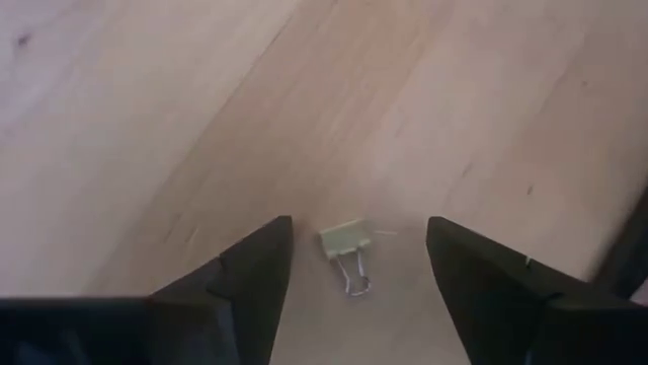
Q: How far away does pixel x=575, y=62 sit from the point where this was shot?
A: 120 mm.
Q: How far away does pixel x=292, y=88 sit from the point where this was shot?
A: 106 mm.
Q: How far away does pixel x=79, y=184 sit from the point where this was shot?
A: 96 mm.
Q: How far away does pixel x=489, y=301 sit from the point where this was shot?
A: 71 mm.
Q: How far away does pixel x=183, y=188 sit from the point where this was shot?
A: 100 mm.
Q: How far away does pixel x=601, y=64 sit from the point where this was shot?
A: 121 mm.
